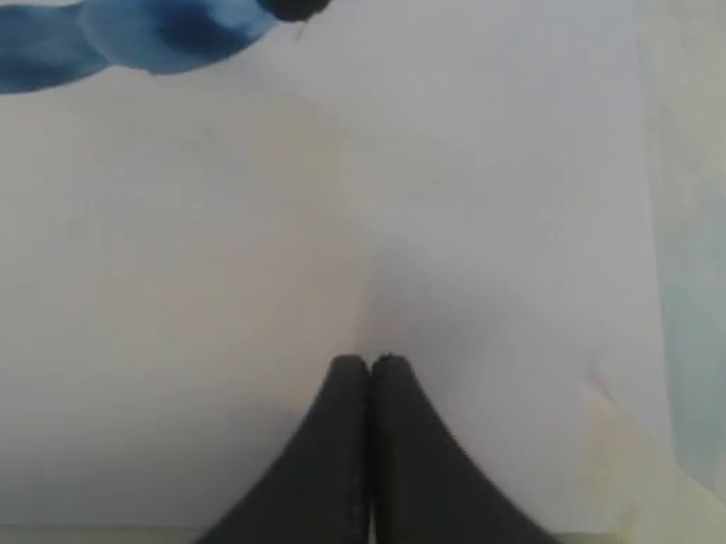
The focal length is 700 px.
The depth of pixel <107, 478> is 12.0 centimetres.
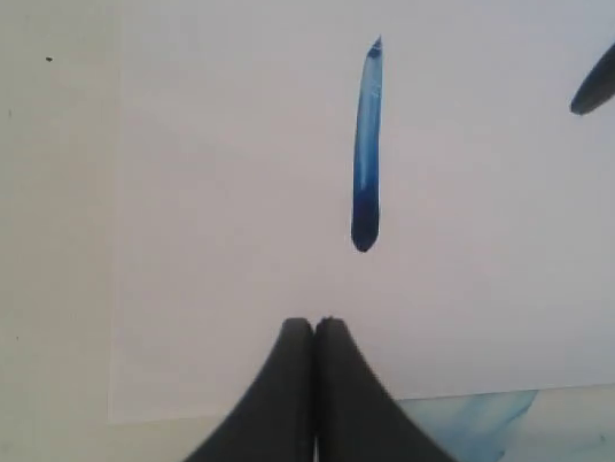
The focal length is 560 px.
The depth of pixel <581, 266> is 24.8 centimetres.
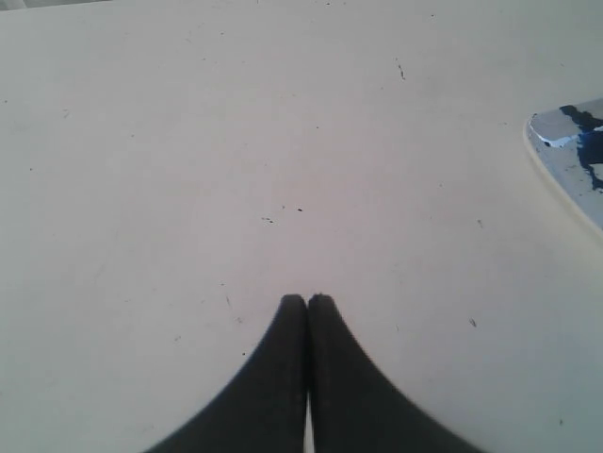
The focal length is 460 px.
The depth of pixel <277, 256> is 28.9 centimetres.
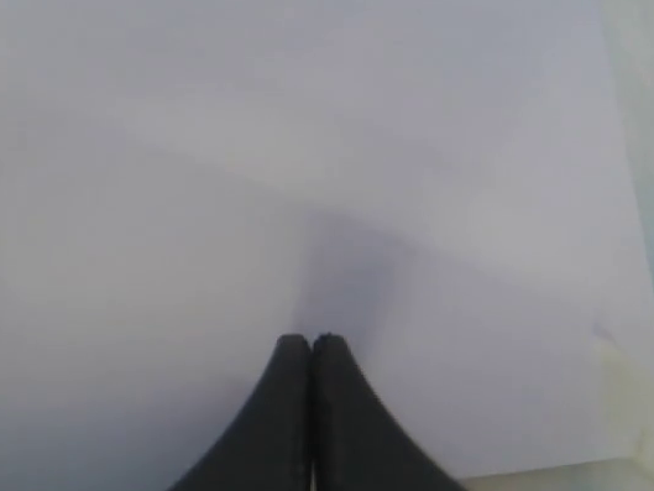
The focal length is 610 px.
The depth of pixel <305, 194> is 13.9 centimetres.
